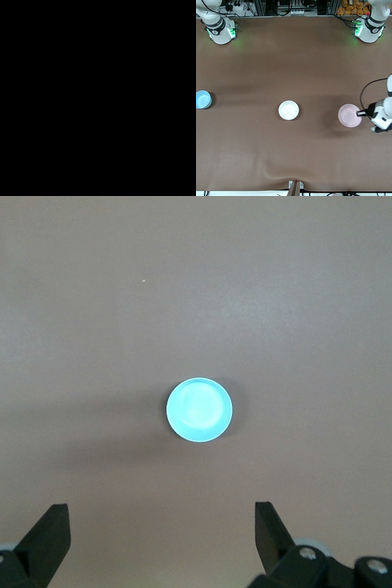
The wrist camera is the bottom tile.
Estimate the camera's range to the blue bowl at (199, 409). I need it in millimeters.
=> 616 mm
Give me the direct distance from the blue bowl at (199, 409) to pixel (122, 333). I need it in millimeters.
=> 210 mm
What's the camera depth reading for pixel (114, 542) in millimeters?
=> 667 mm
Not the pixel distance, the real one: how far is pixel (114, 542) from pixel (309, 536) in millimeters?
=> 410 mm
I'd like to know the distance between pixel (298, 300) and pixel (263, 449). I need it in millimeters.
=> 293 mm
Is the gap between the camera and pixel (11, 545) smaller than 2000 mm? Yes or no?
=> yes
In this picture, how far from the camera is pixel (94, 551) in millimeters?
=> 671 mm
